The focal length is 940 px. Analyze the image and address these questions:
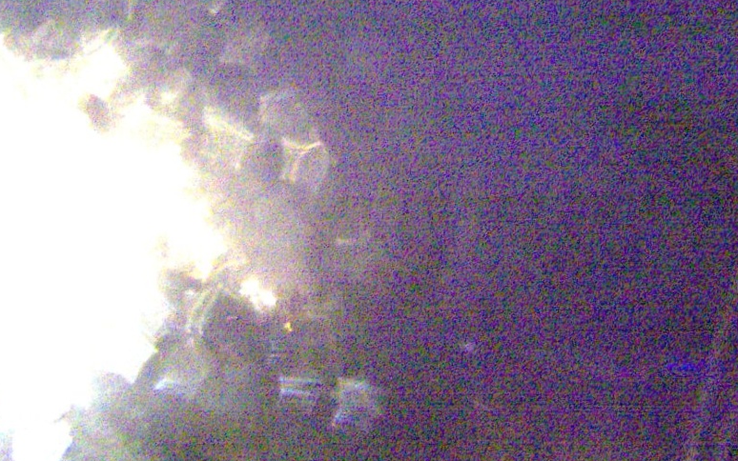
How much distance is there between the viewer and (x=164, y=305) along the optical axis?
96.3ft

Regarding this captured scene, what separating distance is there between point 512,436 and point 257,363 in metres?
8.98

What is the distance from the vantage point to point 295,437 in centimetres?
2889

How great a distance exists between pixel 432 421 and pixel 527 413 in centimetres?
758

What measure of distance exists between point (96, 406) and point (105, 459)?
308 inches

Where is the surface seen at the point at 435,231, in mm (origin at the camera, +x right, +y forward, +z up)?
(5099, 74279, -176)

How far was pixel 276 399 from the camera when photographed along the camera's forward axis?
95.1 ft

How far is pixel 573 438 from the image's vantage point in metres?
21.5

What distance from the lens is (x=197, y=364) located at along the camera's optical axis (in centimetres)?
2671

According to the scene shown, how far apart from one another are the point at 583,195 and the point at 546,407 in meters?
18.7

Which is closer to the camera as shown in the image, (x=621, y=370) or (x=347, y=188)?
(x=621, y=370)

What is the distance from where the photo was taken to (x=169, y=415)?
28382mm

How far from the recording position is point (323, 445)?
29.7 meters

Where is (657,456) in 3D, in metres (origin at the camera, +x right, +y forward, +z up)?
(7.64, 24.91, -5.78)

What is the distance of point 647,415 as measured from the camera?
22464 mm

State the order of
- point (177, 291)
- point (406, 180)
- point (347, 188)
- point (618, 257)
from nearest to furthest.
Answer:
point (177, 291)
point (618, 257)
point (406, 180)
point (347, 188)

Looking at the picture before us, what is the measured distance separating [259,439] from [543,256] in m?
15.2

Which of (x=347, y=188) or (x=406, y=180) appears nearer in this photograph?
(x=406, y=180)

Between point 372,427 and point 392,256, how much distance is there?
44.7 metres

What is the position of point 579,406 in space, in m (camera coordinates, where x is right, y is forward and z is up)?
(5.26, 23.64, -4.26)

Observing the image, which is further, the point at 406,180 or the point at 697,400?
the point at 406,180

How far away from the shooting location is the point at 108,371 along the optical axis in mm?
29298

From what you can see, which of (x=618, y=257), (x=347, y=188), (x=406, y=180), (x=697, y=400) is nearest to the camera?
(x=697, y=400)
